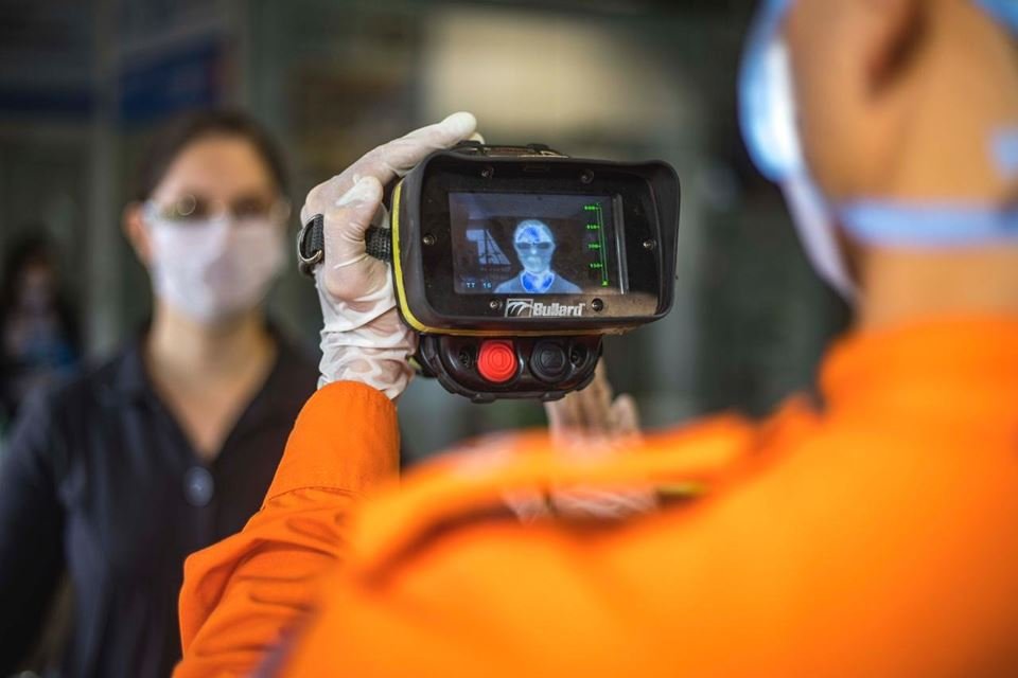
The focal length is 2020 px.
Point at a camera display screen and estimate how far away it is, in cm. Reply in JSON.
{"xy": [536, 244], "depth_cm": 100.7}
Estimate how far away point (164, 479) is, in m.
1.69
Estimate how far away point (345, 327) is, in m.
1.05
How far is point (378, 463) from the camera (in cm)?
99.9
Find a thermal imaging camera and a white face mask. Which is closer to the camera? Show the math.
Thermal imaging camera: pixel (523, 263), depth ~ 100.1 cm
White face mask: pixel (214, 264), depth ~ 186.8 cm
Depths: 100.1 < 186.8
Closer: thermal imaging camera
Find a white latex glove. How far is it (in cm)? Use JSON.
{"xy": [362, 274], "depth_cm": 102.7}
